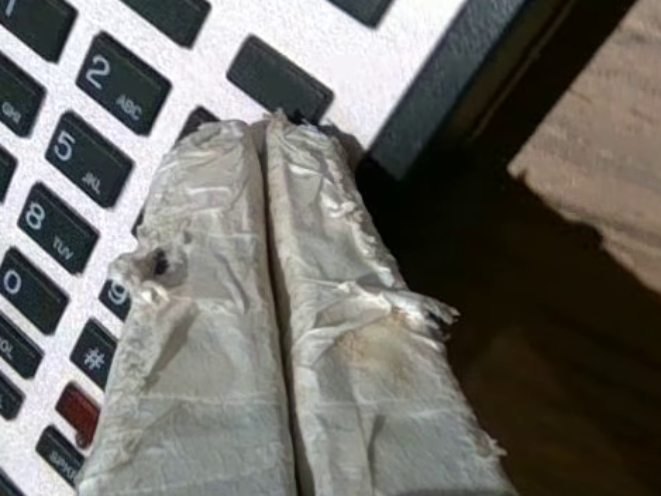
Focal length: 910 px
The distance between the lens and the keypad at column 62, row 159 is 15 cm.
The distance from the camera to the spot at column 3, row 257 is 16 cm.
Along the camera's viewing axis, the spot at column 465, row 78 is 12 cm out.
The camera's distance to the spot at column 128, row 427 comes out to 8 cm.
The spot at column 334, row 313 lies at a distance from the keypad at column 62, row 159 of about 8 cm.
